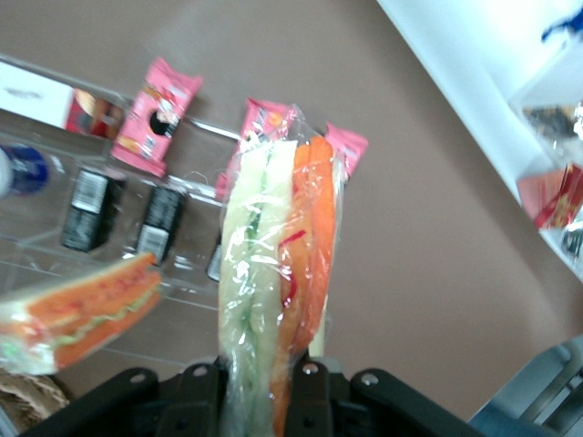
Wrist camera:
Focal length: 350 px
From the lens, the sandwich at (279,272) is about 13.2 cm away.
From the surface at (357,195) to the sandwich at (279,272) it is 38.0 cm.
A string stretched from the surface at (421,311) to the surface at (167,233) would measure 39.6 cm.
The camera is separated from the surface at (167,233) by 32.2 cm.
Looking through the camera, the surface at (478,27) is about 49.4 cm away.
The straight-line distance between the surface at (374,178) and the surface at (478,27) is 26.1 cm.
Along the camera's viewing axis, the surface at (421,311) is 53.3 cm out.
